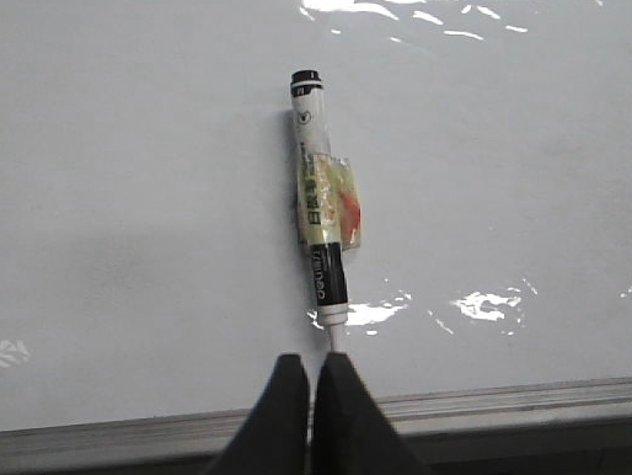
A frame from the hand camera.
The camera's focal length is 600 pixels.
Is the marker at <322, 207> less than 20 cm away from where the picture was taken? no
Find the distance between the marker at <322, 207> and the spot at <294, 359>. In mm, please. Close to 167 mm.
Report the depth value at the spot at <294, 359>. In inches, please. The depth is 4.2 in.
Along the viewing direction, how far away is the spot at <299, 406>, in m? About 0.092 m.
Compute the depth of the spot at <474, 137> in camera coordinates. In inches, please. 11.9 in, roughly.
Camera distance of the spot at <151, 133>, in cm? Roughly 29.3 cm from the viewpoint.
